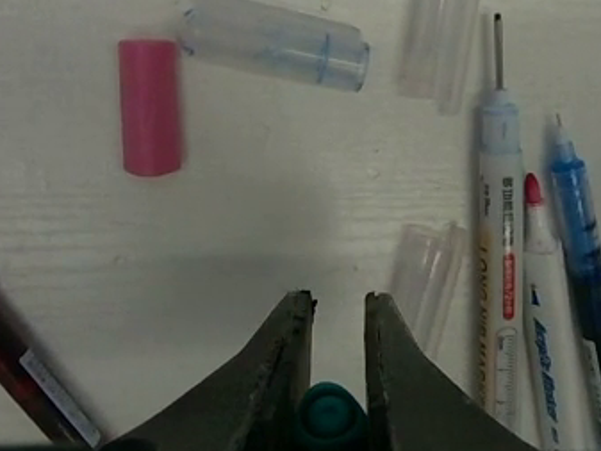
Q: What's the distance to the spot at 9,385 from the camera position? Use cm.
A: That's 17.5 centimeters.
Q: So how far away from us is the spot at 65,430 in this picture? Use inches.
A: Looks like 7.1 inches.
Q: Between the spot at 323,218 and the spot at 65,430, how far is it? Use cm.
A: Just about 8.2 centimeters.
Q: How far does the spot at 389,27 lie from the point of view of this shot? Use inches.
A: 6.5 inches.
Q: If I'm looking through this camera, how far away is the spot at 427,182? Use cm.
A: Somewhere near 17.8 centimeters.
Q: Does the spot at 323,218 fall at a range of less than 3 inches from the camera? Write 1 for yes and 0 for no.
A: 0
